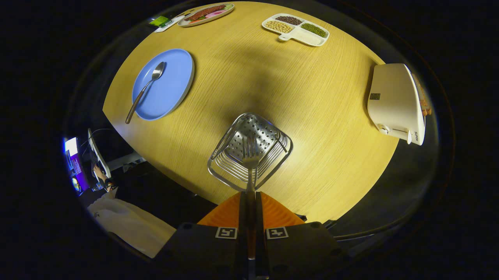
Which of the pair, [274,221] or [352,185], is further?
[352,185]

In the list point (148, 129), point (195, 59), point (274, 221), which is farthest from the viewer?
point (148, 129)

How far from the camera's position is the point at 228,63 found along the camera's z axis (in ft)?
0.681

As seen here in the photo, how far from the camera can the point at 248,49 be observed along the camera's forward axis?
0.198 meters

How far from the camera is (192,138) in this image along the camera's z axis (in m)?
0.248

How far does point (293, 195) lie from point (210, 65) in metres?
0.382

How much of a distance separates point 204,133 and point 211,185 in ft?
0.450

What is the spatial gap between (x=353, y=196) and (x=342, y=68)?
415 millimetres

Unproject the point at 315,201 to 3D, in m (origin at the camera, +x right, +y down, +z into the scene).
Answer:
(0.161, 0.168, 0.271)

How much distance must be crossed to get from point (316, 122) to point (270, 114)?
0.095m

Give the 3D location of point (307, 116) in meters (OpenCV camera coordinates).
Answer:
(0.106, -0.064, 0.227)

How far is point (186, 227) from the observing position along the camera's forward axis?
59 millimetres

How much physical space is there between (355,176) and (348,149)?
0.103m

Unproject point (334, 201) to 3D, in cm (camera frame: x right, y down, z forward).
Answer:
(23.3, 18.5, 27.1)

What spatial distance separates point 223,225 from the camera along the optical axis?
0.075 metres

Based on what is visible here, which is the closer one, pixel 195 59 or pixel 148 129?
pixel 195 59

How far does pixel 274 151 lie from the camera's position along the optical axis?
0.239m

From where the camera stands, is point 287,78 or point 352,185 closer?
point 287,78

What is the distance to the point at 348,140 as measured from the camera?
9.15 inches

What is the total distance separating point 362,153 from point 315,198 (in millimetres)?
181

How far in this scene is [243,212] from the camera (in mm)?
95

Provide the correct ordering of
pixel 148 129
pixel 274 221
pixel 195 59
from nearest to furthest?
1. pixel 274 221
2. pixel 195 59
3. pixel 148 129

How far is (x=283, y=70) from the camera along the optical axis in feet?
0.681
